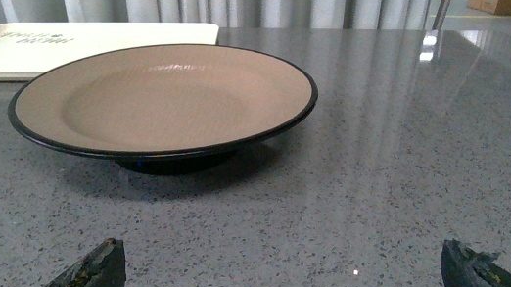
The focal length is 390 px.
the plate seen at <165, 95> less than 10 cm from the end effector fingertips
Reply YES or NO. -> NO.
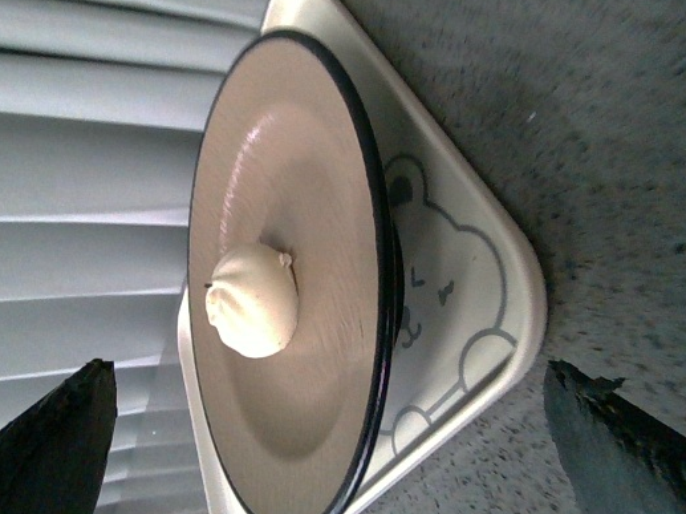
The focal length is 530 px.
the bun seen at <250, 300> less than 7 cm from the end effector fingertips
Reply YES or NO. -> NO.
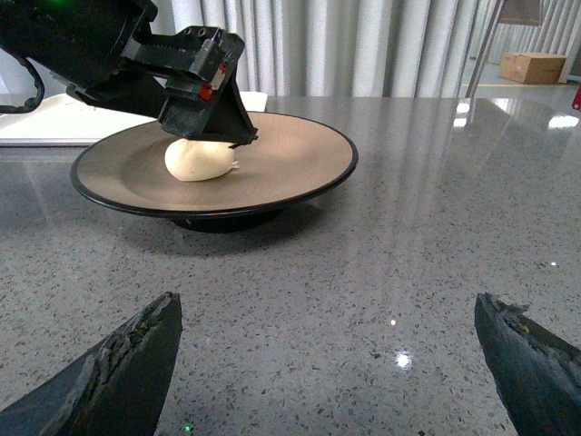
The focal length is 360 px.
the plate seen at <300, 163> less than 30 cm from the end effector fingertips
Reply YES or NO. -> YES.
